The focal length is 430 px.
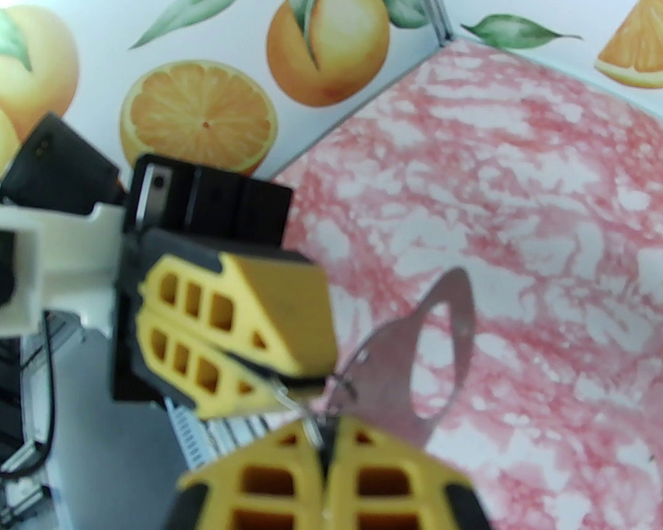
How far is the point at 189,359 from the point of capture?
0.410 feet

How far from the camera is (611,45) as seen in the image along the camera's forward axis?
466 millimetres

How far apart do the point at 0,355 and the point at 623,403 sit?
11.746 ft

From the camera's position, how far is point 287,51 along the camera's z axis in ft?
2.29

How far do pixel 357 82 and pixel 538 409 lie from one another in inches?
27.64

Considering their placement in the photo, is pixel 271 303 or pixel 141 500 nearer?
pixel 271 303

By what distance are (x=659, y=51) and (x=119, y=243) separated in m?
0.67

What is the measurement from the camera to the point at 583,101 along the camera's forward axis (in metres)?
0.53

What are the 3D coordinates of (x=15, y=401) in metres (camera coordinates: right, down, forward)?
(-2.224, 1.024, 2.161)

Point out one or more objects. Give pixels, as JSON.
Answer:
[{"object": "keyring", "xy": [386, 371]}]

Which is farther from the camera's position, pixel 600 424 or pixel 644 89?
pixel 644 89

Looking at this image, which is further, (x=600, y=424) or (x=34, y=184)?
(x=600, y=424)

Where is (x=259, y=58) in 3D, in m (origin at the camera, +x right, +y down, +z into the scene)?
(-0.129, -0.368, 0.681)

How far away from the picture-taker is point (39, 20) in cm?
43.5

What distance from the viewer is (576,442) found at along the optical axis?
328 mm

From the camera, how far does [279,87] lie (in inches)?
28.92

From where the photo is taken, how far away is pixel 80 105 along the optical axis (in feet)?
1.85
